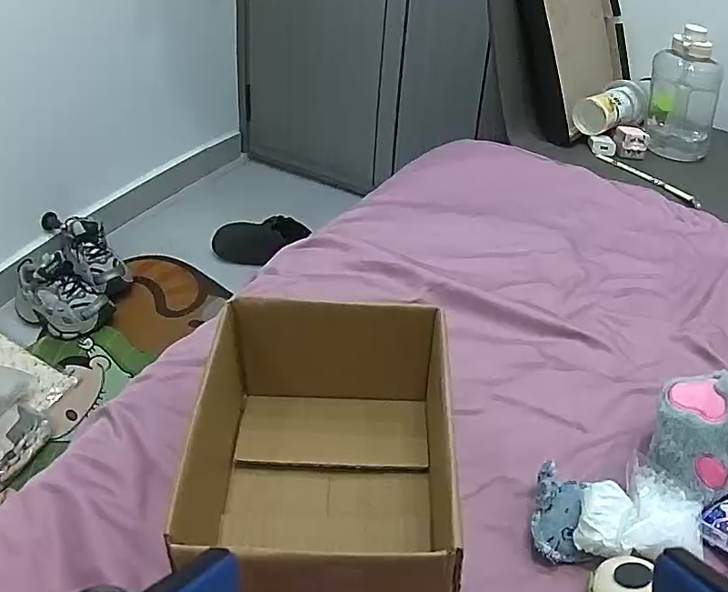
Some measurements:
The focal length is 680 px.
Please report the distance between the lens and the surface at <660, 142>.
It's roughly 101.6 cm from the lens.
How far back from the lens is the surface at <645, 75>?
Maybe 119.8 cm.
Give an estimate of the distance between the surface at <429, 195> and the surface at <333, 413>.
35.0 cm or so.
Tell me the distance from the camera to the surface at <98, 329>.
Approximately 127.2 cm.
